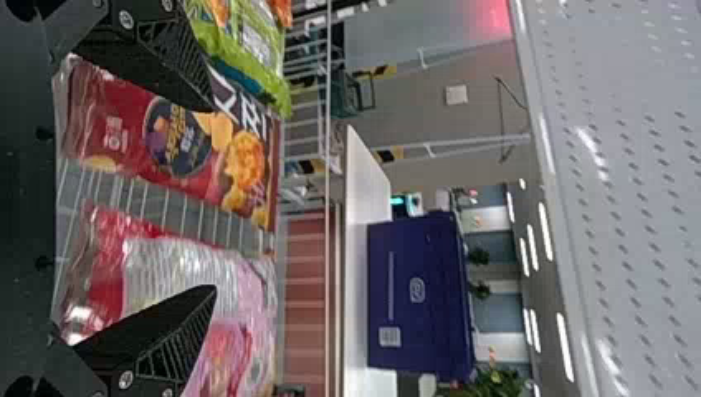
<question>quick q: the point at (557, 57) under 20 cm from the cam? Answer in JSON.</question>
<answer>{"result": false}</answer>
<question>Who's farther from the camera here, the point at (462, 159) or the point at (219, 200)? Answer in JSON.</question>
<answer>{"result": "point at (462, 159)"}</answer>
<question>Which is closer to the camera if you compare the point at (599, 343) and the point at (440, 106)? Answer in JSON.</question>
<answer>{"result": "point at (599, 343)"}</answer>
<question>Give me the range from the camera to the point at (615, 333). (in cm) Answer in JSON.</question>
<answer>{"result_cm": 31.8}</answer>
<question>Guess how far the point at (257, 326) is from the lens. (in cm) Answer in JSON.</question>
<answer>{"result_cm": 33.4}</answer>
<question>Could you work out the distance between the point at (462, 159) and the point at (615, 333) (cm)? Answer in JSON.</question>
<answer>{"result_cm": 206.5}</answer>
